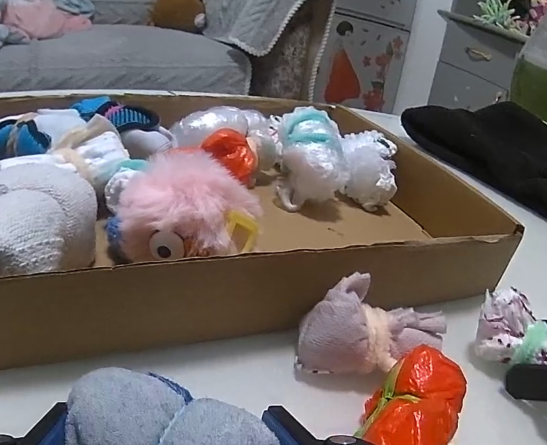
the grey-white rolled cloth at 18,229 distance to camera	0.16 m.
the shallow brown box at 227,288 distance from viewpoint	0.20 m.
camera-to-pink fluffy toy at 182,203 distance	0.20 m.
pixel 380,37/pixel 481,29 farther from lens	Pixel 380,37.
